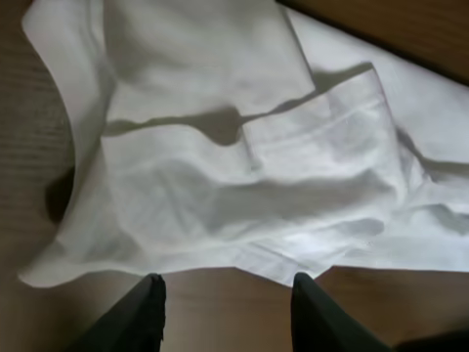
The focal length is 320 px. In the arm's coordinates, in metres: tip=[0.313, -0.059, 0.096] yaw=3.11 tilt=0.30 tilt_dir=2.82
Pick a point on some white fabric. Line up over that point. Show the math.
White fabric: pixel (342, 182)
Where the gripper would land: (176, 163)
Offset right in the image ≈ 0.100 m
Offset up in the image ≈ -0.024 m
Image right, in the arm's axes = (cos(yaw), sin(yaw)) = (cos(3.11), sin(3.11)) = (-1.000, 0.032)
Image up, in the arm's axes = (-sin(yaw), cos(yaw)) = (-0.032, -1.000)
Move = offset right × image right + offset up × image up = 0.100 × (-1.000, 0.032) + (-0.024) × (-0.032, -1.000) = (-0.099, 0.027) m
New position = tip + move = (0.313, -0.059) + (-0.099, 0.027) = (0.214, -0.032) m
Distance to move = √((-0.099)² + 0.027²) = 0.103 m
Already lined up (within 0.02 m)? 0.103 ≥ 0.02, so no
